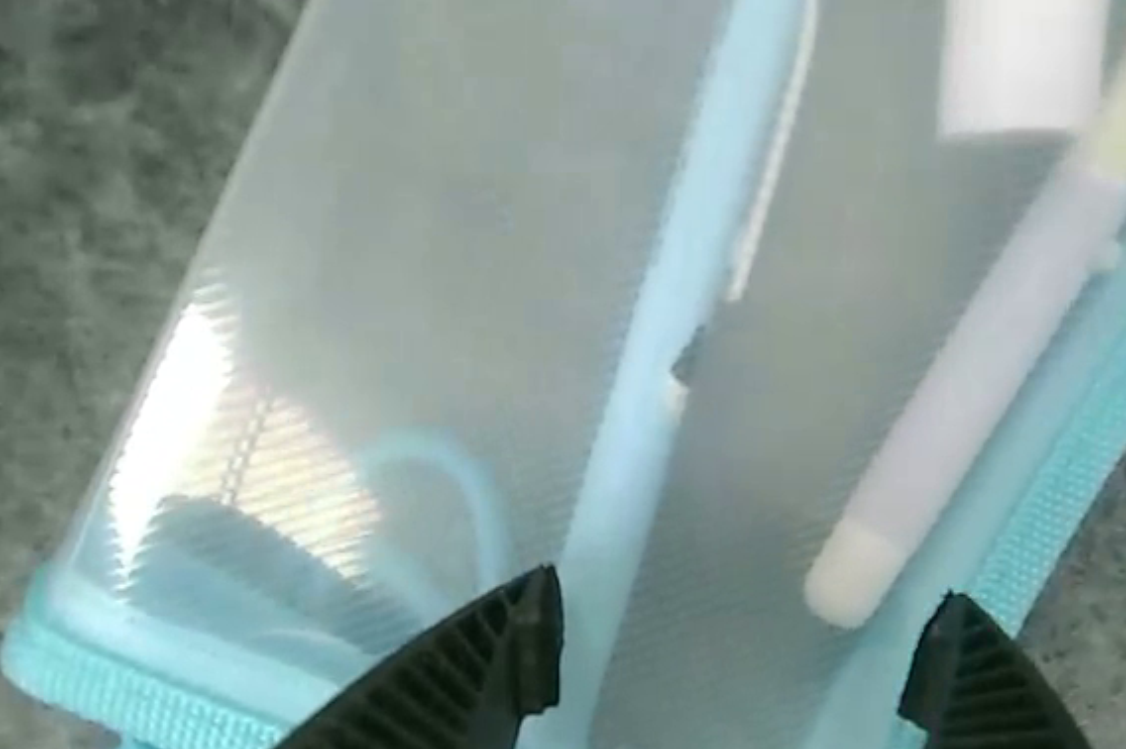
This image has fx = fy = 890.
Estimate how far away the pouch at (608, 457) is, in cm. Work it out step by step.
Real size ≈ 15.7 cm
Edge pixels: (106, 457), (1117, 457)
Apparent size = 1117 − 106 = 1011 px
Distance from the camera = focal length × real size / apparent size = 890 × 15.7 / 1011 = 13.8 cm
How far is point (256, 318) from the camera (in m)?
0.132
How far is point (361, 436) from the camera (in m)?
0.136
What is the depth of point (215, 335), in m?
0.132
